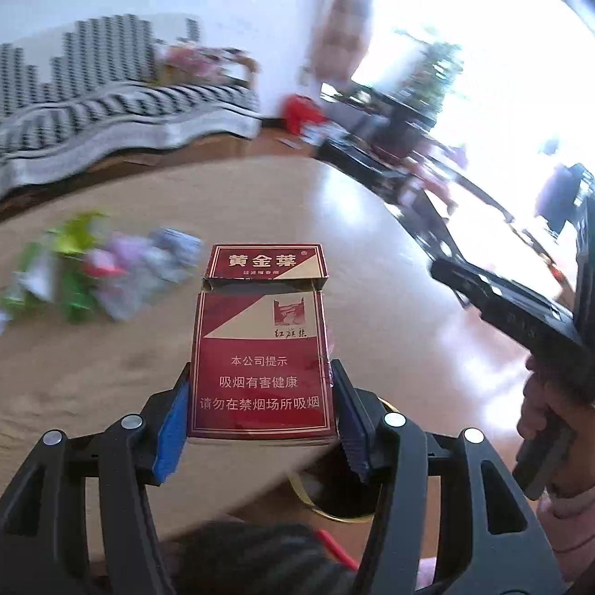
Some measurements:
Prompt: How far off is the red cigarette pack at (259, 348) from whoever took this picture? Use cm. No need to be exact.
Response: 11 cm

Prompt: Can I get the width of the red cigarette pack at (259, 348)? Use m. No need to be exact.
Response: 0.05 m

